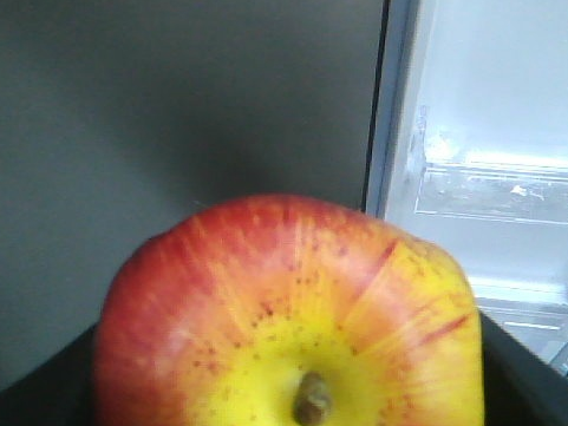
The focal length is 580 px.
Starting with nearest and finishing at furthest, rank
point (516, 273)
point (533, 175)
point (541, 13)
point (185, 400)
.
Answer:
point (185, 400) < point (541, 13) < point (533, 175) < point (516, 273)

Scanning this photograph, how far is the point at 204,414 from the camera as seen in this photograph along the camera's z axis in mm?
81

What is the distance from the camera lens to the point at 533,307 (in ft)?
2.57

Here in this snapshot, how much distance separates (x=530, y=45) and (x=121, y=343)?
500 mm

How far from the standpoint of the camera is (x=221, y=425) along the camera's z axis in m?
0.08

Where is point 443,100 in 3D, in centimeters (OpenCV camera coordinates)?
(15.4, -10.8, 55.6)

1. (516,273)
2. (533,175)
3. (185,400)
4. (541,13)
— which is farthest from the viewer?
(516,273)

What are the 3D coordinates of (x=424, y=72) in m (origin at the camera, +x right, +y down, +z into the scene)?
(0.127, -0.126, 0.520)

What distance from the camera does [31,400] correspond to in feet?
0.27

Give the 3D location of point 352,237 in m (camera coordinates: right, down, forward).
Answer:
(0.011, 0.004, 0.092)

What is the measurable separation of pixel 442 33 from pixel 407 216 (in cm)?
21.3

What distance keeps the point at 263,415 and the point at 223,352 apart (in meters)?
0.01

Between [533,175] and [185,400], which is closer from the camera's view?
[185,400]

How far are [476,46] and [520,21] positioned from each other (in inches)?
1.55

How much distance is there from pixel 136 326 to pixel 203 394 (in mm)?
14

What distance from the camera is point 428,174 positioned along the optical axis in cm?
55.7

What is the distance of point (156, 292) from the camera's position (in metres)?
0.09

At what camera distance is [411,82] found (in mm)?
492

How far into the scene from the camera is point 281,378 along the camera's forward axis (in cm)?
8.6

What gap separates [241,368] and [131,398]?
0.01 m

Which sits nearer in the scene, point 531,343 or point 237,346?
point 237,346

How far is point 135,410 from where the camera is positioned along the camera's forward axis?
0.08m
